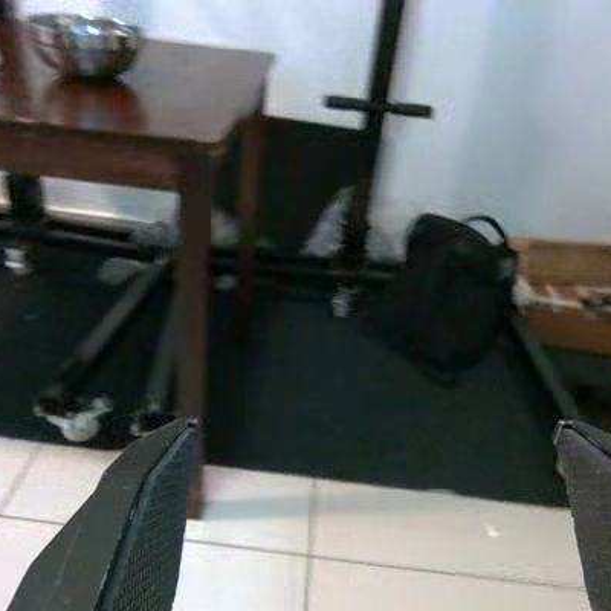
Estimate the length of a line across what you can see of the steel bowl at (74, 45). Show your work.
True size ≈ 13.7 cm
Endpoints: (33, 40), (136, 53)
Size in pixels = √((136 - 33)² + (53 - 40)²) = 104 px
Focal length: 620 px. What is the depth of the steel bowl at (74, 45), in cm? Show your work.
Depth = focal length · true size / size in pixels = 620 · 13.7 / 104 = 81.7 cm
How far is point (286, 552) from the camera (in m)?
1.001
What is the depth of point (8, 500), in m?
1.029
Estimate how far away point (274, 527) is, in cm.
103.9
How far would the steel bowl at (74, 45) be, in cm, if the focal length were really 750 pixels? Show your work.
Depth = focal length · true size / size in pixels = 750 · 13.7 / 104 = 98.8 cm
